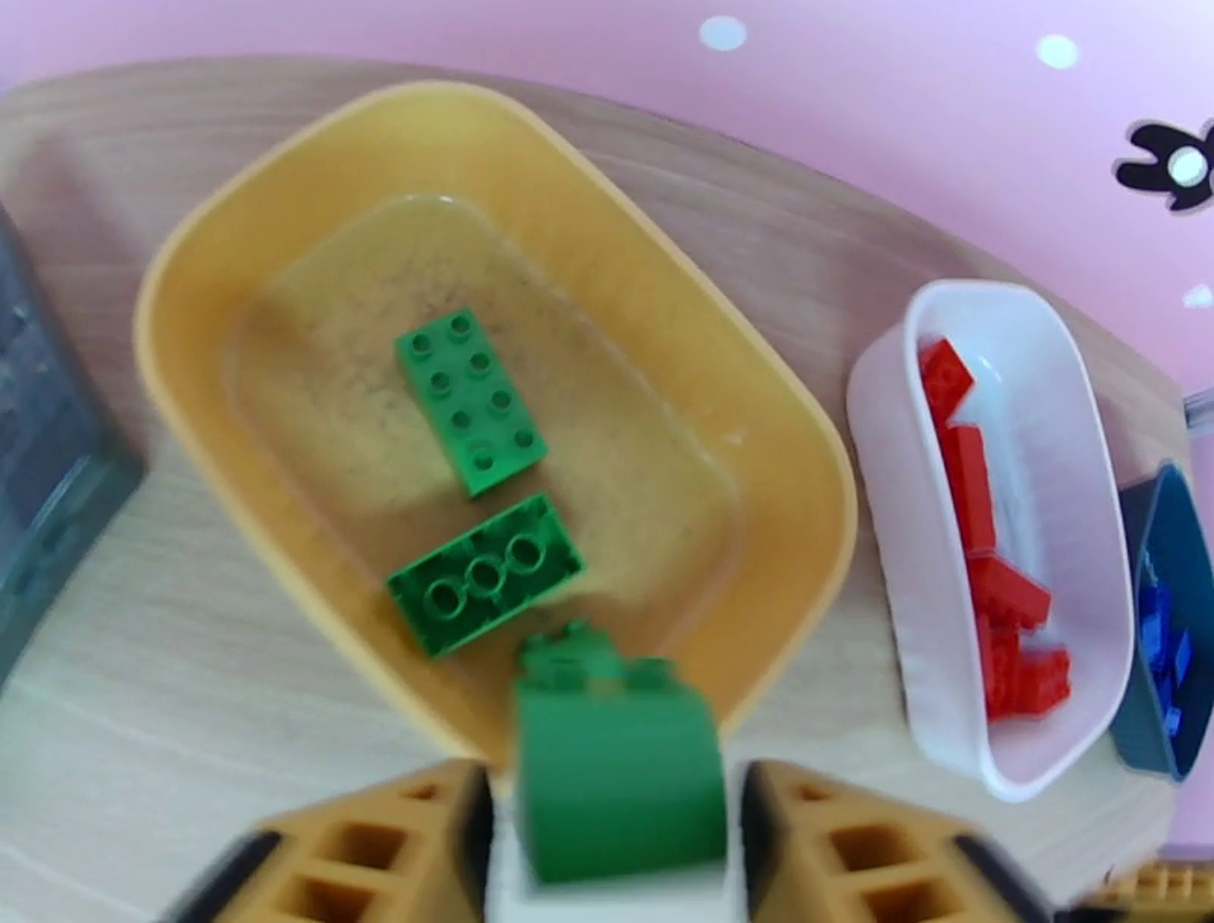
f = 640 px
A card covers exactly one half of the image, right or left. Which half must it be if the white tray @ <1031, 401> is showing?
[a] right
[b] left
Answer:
[b]
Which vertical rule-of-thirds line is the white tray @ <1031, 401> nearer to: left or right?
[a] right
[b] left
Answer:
[a]
